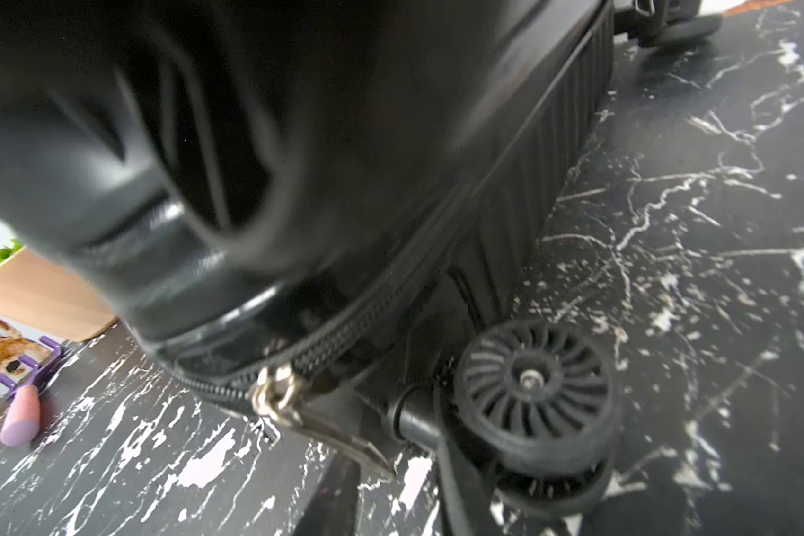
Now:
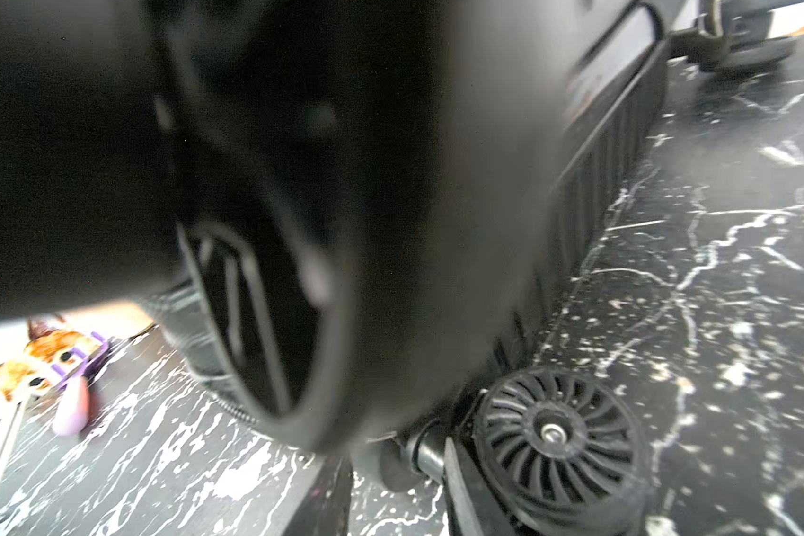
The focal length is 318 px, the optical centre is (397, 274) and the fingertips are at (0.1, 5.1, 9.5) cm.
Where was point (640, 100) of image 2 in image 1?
[589, 70]
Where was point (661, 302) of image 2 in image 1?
[602, 263]
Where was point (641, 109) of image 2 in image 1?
[590, 79]
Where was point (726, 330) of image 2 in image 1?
[656, 283]
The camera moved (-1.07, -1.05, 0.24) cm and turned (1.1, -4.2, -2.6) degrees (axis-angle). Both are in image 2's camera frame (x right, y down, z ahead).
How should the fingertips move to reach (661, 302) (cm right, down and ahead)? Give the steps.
Same point in image 1: (602, 263)
Lens distortion: small
With the camera's turn undone = (602, 263) rotated by (-1.1, 4.2, 2.6) degrees = (637, 279)
Parallax in x = 637 - 661 = -24 px
Pixels from centre = 637 - 397 = 240 px
Depth = (focal length * move right - pixels from centre * move ahead) / parallax = (318 * (-1.07) - 240 * 0.24) / (-24) = (-340.26 - 57.6) / (-24) = -397.86 / (-24) = 16.6 cm
Right of the camera = (x - centre x) * depth / focal length = (661 - 397) * 16.6 / 318 = 13.8 cm
Down from the camera = (y - centre y) * depth / focal length = (302 - 274) * 16.6 / 318 = 1.5 cm
From the fingertips = (right, down, depth) - fingertips = (13.8, 1.5, 16.6) - (0.1, 5.1, 9.5) = (13.7, -3.6, 7.1) cm
Between the fingers? no
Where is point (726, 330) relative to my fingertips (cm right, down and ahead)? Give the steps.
Same point in image 1: (656, 283)
Lens distortion: small
With the camera's turn undone = (656, 283) rotated by (-1.1, 4.2, 2.6) degrees = (697, 303)
Parallax in x = 697 - 726 = -29 px
Pixels from centre = 697 - 397 = 300 px
Depth = (focal length * move right - pixels from centre * move ahead) / parallax = (318 * (-1.07) - 300 * 0.24) / (-29) = (-340.26 - 72) / (-29) = -412.26 / (-29) = 14.2 cm
Right of the camera: about 14.7 cm
Down from the camera: about 2.3 cm
From the fingertips = (right, down, depth) - fingertips = (14.7, 2.3, 14.2) - (0.1, 5.1, 9.5) = (14.6, -2.8, 4.7) cm
Between the fingers? no
